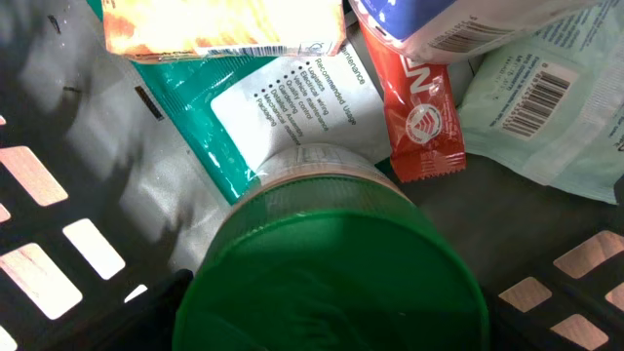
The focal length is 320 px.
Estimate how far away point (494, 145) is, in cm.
13.3
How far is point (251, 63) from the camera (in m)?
0.12
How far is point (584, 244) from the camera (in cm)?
13.4
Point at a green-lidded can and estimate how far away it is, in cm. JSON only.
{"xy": [332, 273], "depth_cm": 6.3}
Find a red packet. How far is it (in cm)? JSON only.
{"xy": [419, 105], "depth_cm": 11.9}
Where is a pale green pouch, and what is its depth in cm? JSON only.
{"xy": [542, 107], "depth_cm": 12.1}
